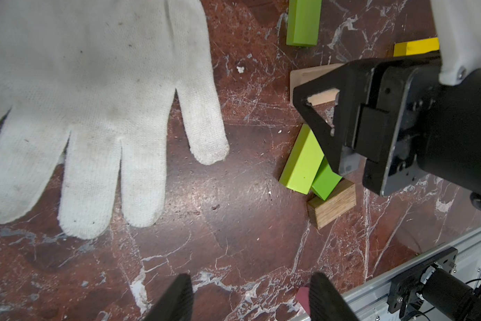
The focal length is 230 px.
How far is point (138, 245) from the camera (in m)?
0.188
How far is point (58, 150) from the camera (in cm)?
14.4
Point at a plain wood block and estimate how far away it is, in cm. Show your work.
Pixel: (327, 209)
Endpoints: (310, 218), (355, 188)
Size in the image = sqrt((355 - 310)**2 + (218 - 188)**2) = 54 px
Actual size ~ 6.3 cm
Distance from the camera = focal length * actual size / size in the image = 230 * 6.3 / 54 = 26.8 cm
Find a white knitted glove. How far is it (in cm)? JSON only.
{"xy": [89, 49], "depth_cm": 13.5}
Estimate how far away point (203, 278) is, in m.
0.225
